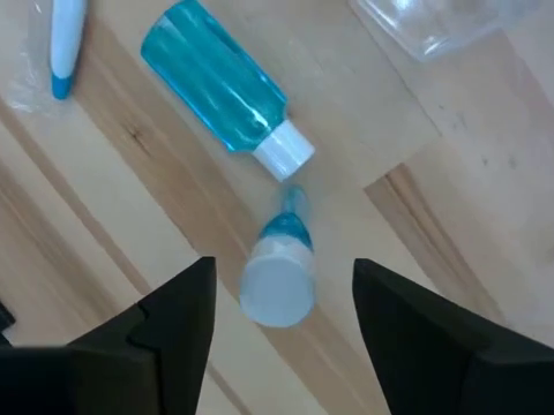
Direction check: does moving the blue bottle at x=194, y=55 to the white cap at x=284, y=151 mean going left or right in the image?
right
For moving the blue bottle to the white cap at x=284, y=151, state the direction in the image: up or down.
down
Does moving the gripper forward 0.06 metres result in the fingertips passing the blue bottle? (Y/N)
N
